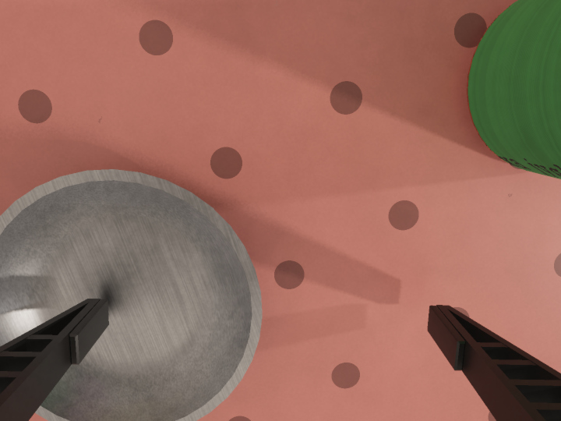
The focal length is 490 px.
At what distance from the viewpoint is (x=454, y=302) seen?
0.533ft

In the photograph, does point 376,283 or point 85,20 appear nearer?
point 85,20

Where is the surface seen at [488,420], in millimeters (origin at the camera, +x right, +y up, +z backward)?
(73, -74, -172)

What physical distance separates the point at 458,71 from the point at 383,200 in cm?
4.4

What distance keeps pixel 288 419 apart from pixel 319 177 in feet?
0.277

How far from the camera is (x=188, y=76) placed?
5.67 inches

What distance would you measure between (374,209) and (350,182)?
0.012 metres

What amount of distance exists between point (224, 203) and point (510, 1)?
0.103 metres

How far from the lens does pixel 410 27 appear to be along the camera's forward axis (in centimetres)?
14.3

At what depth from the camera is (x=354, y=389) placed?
168mm

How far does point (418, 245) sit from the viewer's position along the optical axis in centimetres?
15.8

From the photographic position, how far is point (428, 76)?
14.7 cm

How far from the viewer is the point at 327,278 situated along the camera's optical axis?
159mm

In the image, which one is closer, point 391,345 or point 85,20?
point 85,20

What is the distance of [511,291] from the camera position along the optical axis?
0.162 meters

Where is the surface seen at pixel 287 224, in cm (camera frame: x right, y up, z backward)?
(0.2, -0.5, -15.5)
